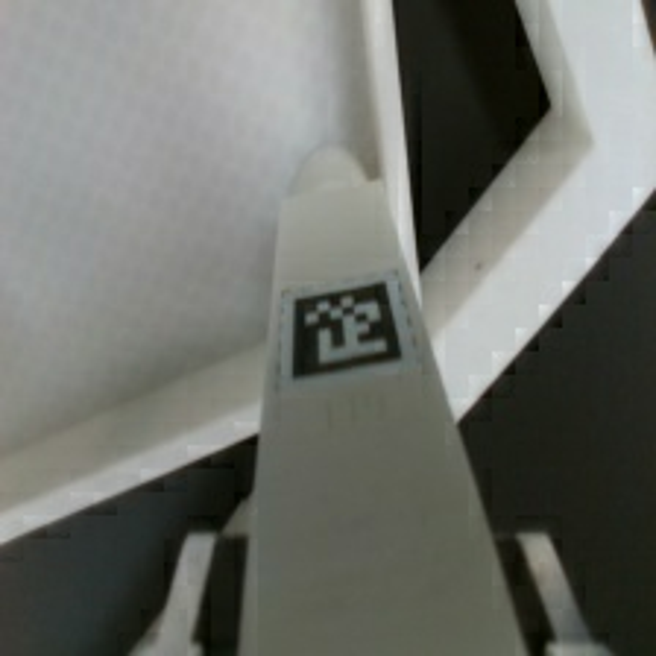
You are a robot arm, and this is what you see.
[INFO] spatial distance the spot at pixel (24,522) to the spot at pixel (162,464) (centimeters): 6
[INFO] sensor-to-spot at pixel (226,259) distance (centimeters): 17
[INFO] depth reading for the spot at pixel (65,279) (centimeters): 17
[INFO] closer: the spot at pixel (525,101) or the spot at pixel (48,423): spot at pixel (525,101)
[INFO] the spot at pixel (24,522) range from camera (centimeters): 18
